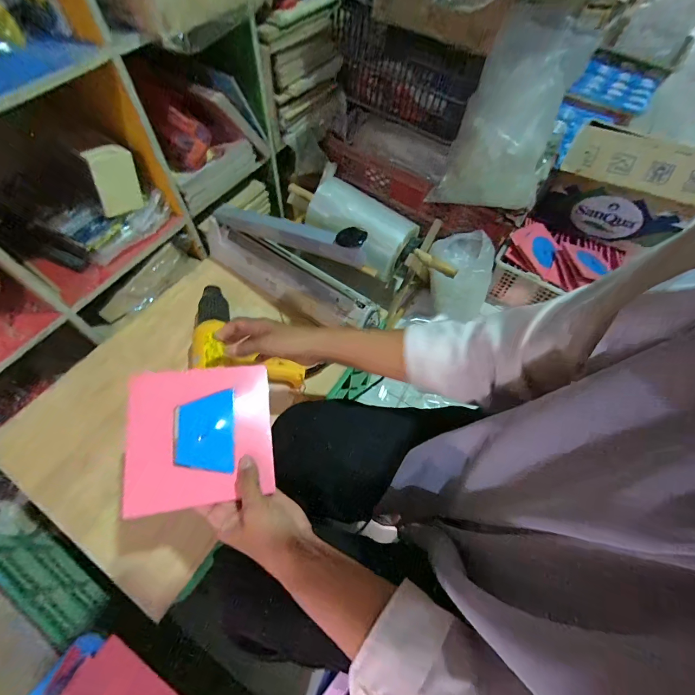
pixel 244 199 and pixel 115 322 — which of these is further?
pixel 244 199

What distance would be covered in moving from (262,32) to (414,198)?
1.686ft

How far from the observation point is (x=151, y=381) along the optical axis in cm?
35.3

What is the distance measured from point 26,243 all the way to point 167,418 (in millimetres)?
532

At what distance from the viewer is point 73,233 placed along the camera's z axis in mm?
630

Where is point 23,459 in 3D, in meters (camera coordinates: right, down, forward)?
(-0.499, 0.173, 0.522)

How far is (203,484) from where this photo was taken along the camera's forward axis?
34.1 cm

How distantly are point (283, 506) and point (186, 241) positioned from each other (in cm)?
65.7

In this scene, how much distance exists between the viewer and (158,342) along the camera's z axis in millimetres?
635

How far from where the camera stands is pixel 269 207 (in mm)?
930

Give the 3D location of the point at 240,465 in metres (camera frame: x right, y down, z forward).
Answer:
(-0.110, 0.122, 0.350)

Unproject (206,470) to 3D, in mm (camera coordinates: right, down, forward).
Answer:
(-144, 126, 347)

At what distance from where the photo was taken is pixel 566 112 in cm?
146.7

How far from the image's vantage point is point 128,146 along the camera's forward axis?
1.931 feet

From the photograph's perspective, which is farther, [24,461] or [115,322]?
[115,322]

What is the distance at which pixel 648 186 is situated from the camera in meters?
0.91

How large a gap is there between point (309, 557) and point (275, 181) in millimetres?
886

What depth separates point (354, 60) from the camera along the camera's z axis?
2.915ft

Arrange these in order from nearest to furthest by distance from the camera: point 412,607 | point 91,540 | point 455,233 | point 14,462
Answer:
1. point 412,607
2. point 91,540
3. point 14,462
4. point 455,233

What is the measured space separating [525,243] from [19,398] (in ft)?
4.26

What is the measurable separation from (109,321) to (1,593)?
18.26 inches

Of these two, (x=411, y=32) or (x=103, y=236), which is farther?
(x=411, y=32)

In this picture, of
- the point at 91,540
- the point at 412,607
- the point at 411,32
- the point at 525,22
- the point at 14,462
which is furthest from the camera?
the point at 411,32
